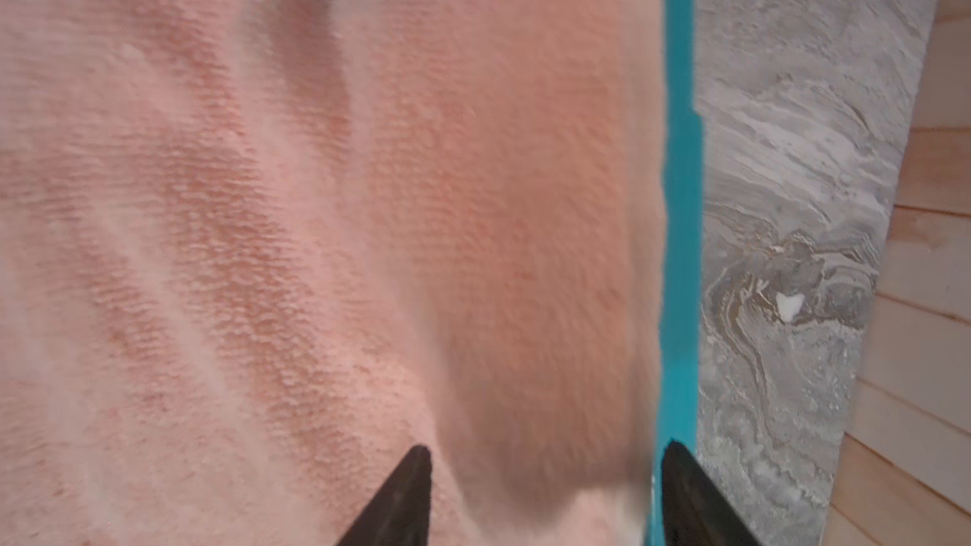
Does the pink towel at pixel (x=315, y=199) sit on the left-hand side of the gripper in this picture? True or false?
True.
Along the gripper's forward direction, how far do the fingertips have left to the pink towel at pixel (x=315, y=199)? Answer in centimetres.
4.7 centimetres.
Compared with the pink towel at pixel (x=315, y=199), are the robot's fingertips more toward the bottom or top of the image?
Bottom.
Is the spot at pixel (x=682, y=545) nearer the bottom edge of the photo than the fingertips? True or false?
True.
